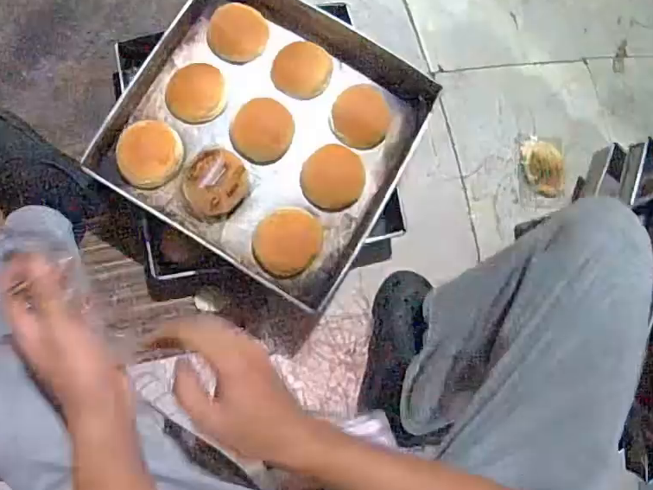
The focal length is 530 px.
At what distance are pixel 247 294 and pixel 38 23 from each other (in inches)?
25.21

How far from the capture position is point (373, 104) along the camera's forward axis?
2.783ft

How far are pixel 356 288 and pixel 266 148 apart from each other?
0.280 m

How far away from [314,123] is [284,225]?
170 millimetres

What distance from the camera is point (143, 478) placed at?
35.1 cm

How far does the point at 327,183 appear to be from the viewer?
827 mm

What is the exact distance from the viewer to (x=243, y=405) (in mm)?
387

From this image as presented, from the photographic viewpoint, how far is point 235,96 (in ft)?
2.681

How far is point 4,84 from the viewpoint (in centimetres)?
81.1

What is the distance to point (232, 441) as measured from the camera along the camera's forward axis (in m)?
0.379

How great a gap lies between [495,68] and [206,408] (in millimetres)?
873

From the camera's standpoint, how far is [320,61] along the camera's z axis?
2.727 ft

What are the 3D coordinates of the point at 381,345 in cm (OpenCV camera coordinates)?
(9.3, 16.1, 86.5)

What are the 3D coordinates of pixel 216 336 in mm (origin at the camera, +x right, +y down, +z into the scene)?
(-86, 73, 413)

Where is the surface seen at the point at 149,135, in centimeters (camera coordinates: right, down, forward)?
(-26.2, -16.8, 76.3)

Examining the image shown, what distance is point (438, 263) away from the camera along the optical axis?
927 millimetres

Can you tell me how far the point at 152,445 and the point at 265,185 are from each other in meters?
0.464
